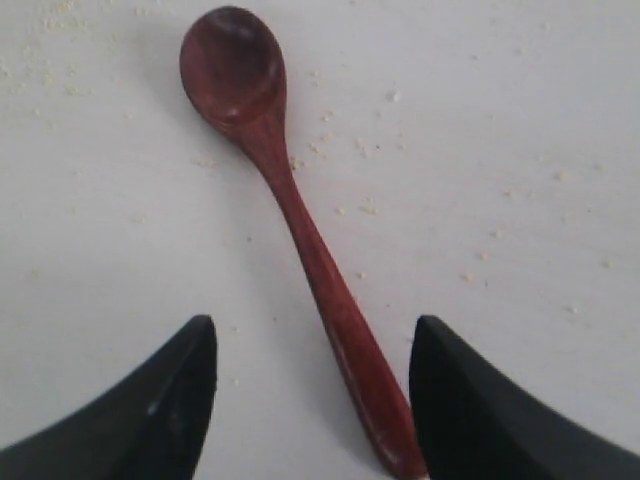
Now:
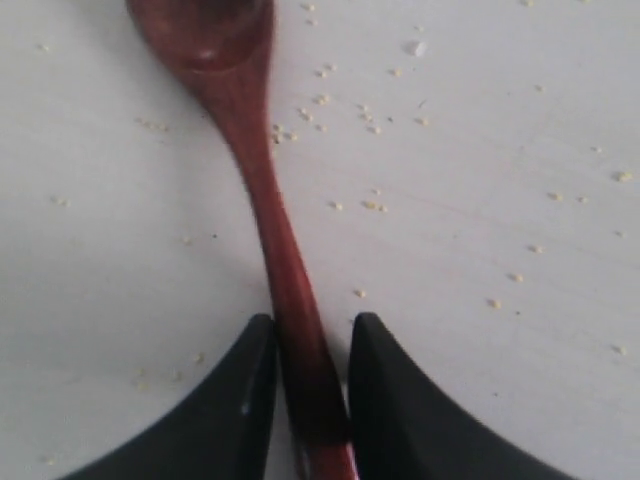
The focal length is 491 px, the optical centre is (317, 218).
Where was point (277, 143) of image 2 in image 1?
[294, 169]
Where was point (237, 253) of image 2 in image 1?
[267, 250]
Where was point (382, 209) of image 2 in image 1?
[374, 211]
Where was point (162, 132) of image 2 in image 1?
[210, 168]
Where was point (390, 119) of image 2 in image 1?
[378, 147]
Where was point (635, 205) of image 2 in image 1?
[574, 197]
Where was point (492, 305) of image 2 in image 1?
[465, 279]
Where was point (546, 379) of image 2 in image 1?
[512, 332]
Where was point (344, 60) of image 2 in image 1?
[341, 108]
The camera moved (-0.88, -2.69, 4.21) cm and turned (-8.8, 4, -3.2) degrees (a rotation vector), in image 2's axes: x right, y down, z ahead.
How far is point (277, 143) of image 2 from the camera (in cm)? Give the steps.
Match in image 1: (294, 169)
Lens distortion: small
Corrected for the turn = (294, 169) rotated by (8.8, -4, 3.2) degrees = (263, 88)
Parallax in y = 88 - 143 = -55 px
Pixels from centre = 88 - 218 = -130 px
Depth = (focal length × move down - pixels from centre × move ahead) / parallax = (491 × (-2.69) - (-130) × 4.21) / (-55) = (-1320.79 - (-547.3)) / (-55) = -773.49 / (-55) = 14.1 cm
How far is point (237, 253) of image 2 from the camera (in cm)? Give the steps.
Match in image 1: (267, 250)
Lens distortion: small
Corrected for the turn = (267, 250) rotated by (8.8, -4, 3.2) degrees = (232, 171)
Parallax in y = 171 - 253 = -82 px
Pixels from centre = 171 - 218 = -47 px
Depth = (focal length × move down - pixels from centre × move ahead) / parallax = (491 × (-2.69) - (-47) × 4.21) / (-82) = (-1320.79 - (-197.87)) / (-82) = -1122.92 / (-82) = 13.7 cm
